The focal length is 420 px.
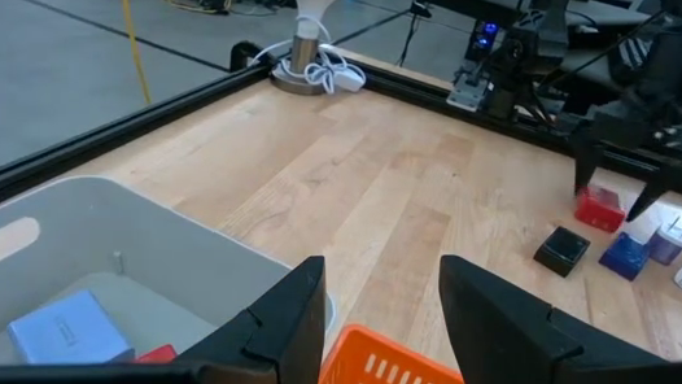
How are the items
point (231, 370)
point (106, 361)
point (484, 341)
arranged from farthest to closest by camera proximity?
point (106, 361) → point (484, 341) → point (231, 370)

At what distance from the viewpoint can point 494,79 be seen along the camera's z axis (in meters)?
0.661

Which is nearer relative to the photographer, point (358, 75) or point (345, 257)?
point (345, 257)

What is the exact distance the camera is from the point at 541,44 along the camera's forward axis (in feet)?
1.935

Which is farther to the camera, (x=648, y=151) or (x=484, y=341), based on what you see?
(x=648, y=151)

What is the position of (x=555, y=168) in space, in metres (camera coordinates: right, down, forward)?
(0.307, -0.034, 0.600)

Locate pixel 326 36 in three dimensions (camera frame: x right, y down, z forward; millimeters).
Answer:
(-24, -244, 662)

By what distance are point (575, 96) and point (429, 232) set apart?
64.8 centimetres

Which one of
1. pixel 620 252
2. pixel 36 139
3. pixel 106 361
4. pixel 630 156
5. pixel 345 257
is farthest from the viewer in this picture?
pixel 36 139

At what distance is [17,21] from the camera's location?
2965 mm

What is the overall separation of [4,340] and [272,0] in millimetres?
4848

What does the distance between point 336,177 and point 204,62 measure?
275.9cm

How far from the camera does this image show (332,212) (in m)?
0.422

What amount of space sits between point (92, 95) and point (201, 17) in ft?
6.163

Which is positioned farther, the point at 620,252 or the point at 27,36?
the point at 27,36

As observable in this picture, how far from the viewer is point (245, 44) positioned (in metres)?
0.689

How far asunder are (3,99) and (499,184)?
2.487 meters

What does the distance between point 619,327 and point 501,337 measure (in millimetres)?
370

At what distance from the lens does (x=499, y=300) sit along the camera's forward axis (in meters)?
0.077

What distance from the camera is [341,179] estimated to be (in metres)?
0.475

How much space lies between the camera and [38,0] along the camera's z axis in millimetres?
3416

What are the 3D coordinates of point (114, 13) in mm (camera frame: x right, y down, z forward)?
(-1885, -1485, 3488)

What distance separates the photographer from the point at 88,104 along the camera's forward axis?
2183mm
